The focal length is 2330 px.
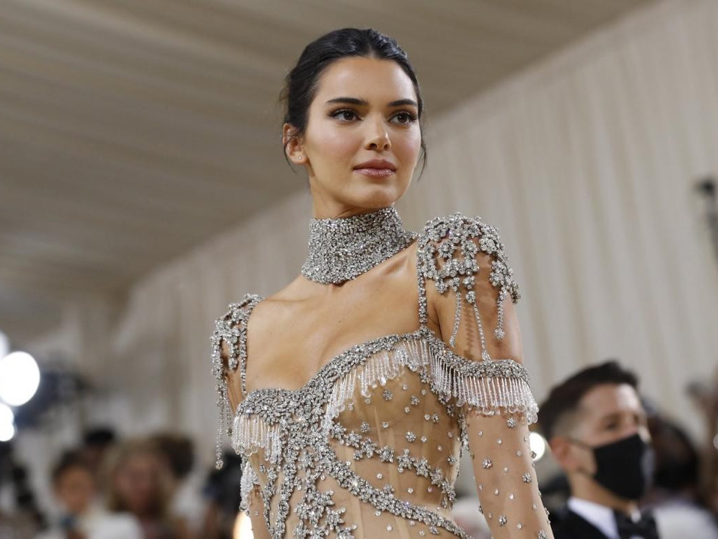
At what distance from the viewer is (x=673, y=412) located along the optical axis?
1396 cm

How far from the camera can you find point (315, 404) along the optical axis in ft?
12.9

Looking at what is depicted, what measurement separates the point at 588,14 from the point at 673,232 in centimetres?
168

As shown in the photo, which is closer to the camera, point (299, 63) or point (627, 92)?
point (299, 63)

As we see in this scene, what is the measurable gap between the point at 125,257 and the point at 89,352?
1.66 meters

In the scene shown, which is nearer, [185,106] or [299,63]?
[299,63]

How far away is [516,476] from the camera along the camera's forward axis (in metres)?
3.60

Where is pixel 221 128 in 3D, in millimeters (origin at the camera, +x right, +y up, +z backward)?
(-996, 1021, -16899)

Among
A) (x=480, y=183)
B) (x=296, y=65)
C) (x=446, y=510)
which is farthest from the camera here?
(x=480, y=183)

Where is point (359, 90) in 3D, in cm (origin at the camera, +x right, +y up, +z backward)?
(0, 32, -416)

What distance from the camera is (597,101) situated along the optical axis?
15379mm

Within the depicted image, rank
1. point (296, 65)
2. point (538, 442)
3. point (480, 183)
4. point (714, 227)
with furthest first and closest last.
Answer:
1. point (480, 183)
2. point (714, 227)
3. point (538, 442)
4. point (296, 65)

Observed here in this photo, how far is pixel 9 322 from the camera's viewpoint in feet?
79.6

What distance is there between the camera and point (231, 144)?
57.2ft

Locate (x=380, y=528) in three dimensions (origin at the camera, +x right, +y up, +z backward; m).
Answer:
(0.03, -0.41, -3.72)

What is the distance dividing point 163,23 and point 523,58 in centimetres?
294

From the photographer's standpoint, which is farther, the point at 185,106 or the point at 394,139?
the point at 185,106

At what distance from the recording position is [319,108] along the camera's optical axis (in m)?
4.24

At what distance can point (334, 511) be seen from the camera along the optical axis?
3.79 metres

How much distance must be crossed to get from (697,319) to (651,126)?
4.67 ft

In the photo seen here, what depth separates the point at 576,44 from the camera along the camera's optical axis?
1564 centimetres

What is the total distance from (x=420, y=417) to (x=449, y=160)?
44.1 feet

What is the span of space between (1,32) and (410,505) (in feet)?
35.0
